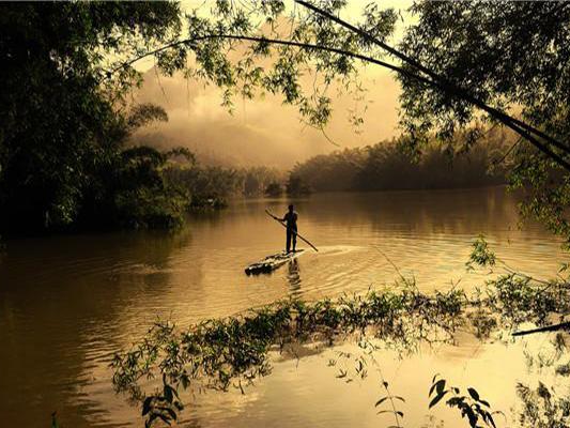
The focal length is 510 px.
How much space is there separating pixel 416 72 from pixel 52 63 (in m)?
6.00

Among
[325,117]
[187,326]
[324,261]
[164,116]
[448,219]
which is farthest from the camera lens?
[164,116]

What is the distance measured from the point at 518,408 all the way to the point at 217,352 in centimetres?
513

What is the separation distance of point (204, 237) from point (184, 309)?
20.0m

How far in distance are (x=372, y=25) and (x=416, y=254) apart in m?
14.6

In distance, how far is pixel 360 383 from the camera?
8219 millimetres

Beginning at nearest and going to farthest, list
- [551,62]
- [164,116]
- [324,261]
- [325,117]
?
[551,62], [325,117], [324,261], [164,116]

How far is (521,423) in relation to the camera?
6480 millimetres

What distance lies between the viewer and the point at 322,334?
35.4 feet

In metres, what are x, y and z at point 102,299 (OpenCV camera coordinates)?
(-5.74, 2.67, 16.26)

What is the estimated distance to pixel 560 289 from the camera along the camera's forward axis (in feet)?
40.6

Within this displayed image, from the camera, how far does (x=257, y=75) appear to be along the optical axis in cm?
913

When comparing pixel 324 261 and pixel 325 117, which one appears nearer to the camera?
pixel 325 117

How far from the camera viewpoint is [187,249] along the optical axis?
27.6m

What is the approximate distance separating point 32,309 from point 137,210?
954 inches

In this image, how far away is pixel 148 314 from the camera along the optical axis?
45.8ft

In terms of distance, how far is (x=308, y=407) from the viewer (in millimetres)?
7436

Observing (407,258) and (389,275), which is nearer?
(389,275)

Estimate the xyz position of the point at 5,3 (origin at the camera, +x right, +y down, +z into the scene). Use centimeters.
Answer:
(-435, -328, 810)

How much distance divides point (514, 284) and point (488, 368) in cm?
578

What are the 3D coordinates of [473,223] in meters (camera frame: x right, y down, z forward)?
(12.48, 0.60, 33.82)

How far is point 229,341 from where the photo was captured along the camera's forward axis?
998 centimetres

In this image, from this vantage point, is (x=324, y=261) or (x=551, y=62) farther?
(x=324, y=261)
